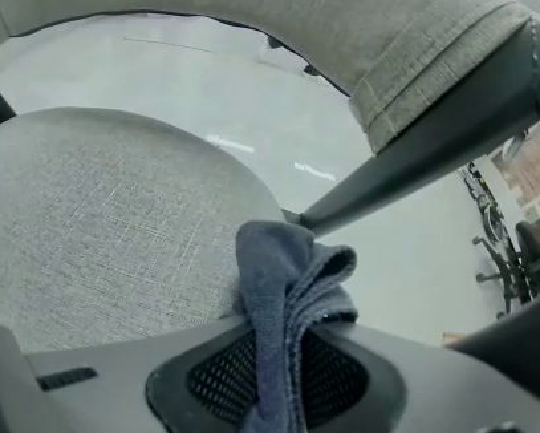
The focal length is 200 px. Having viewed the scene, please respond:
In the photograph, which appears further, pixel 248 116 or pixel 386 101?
pixel 248 116

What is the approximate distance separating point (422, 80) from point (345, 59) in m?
0.07

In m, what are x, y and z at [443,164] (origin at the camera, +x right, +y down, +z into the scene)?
(0.081, -0.025, 0.073)

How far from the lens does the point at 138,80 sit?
0.96 meters

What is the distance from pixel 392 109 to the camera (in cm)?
9.6

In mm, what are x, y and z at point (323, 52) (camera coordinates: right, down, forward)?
(42, -137, 135)

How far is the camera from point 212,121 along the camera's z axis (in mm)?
933

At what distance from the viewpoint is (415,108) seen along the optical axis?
0.08 m

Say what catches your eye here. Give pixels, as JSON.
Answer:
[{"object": "chair seat", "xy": [77, 215]}, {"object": "dark blue cloth", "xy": [287, 270]}]

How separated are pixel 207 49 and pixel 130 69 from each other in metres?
0.73

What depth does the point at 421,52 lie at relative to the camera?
0.229ft

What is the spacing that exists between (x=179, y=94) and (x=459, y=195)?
2566 millimetres

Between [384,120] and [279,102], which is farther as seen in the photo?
[279,102]

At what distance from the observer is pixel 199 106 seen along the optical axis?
3.171 feet

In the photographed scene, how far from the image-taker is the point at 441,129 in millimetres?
70

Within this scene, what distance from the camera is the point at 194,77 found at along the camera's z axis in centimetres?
111.1

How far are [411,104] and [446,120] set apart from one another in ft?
0.08

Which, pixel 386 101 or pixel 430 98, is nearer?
pixel 430 98
